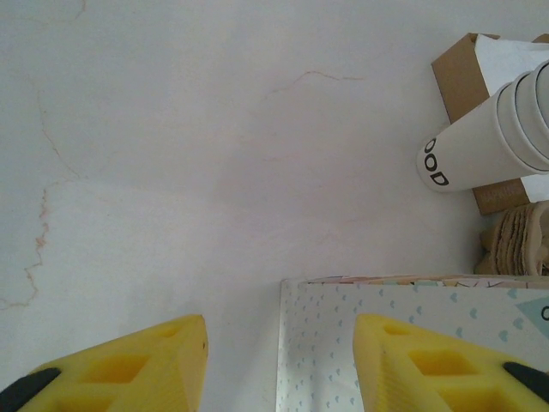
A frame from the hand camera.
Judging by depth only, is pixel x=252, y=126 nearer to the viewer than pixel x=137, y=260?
no
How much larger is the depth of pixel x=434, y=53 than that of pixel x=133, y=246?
Pixel x=434, y=53 sits 17 centimeters further back.
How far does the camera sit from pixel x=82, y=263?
Its depth is about 25 centimeters.
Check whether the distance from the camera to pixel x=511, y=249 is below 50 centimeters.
yes
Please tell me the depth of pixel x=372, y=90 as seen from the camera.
Maybe 39 centimeters.
